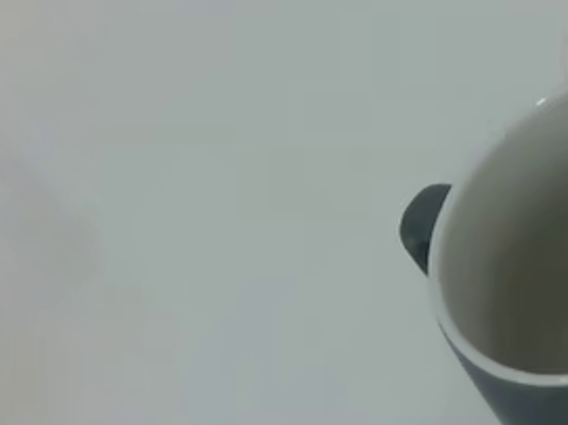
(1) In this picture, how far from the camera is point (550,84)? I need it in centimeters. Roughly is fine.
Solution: about 40 centimeters
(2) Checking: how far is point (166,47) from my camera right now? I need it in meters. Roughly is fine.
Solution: about 0.58 meters
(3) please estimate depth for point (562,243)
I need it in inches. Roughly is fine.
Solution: about 11 inches
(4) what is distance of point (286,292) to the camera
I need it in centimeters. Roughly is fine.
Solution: about 43 centimeters
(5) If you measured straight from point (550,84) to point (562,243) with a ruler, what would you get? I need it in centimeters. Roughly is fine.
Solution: about 14 centimeters
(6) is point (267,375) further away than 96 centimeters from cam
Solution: no
